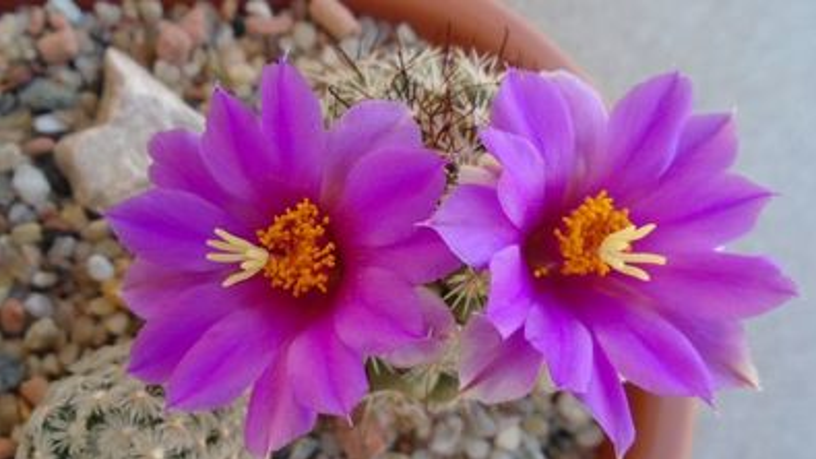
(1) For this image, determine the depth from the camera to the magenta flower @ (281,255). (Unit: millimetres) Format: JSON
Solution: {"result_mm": 246}
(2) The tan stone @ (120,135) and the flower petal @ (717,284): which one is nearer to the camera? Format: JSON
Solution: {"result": "flower petal"}
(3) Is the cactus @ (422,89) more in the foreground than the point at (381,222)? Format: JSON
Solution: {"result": false}
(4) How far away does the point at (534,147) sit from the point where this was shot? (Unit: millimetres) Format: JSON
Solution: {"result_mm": 230}
